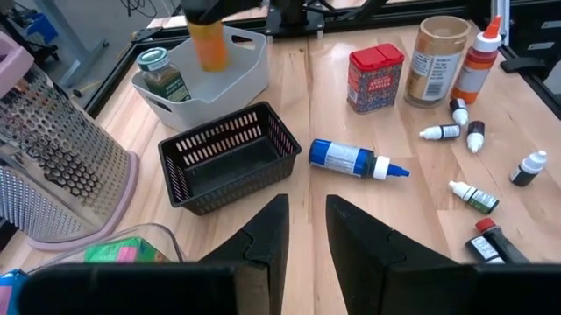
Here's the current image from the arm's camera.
(1) Horizontally in the photo, is the path from the green-lidded jar seen at (162,78) to the small blue vial seen at (342,157) to the right or to the left?
Solution: right
(2) The grey bin seen at (215,105) won't move. To reach it, does the small blue vial seen at (342,157) go up or down in the image?
Solution: up
(3) Toward the red paprika can seen at (377,61): must the grey bin seen at (215,105) shift left or right in the frame?
Solution: right
(4) Is the red paprika can seen at (377,61) too wide to fit between the fingers when they open to 20 centimeters?
Solution: nope
